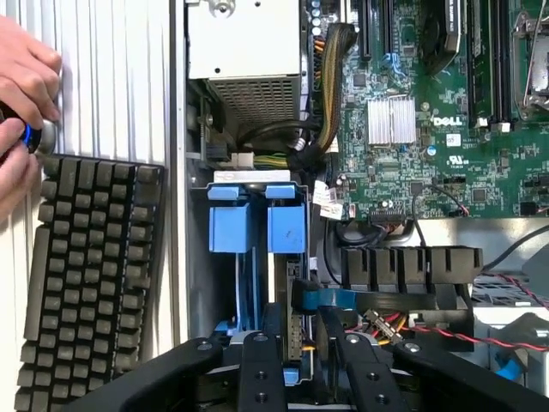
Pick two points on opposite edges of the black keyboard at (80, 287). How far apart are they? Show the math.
Actual span ≈ 12.1 cm
Endpoints: (30, 281), (148, 295)
Span in the image = √((148 − 30)² + (295 − 281)²) = 119 px
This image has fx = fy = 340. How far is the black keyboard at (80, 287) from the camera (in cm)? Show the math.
Depth = focal length × actual span ÷ span in the image = 340 × 12.1 ÷ 119 = 34.6 cm
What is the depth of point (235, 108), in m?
0.240
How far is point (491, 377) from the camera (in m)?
0.083
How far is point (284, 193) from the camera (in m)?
0.191
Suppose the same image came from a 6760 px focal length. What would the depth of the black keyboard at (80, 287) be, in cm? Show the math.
Depth = focal length × actual span ÷ span in the image = 6760 × 12.1 ÷ 119 = 687.4 cm
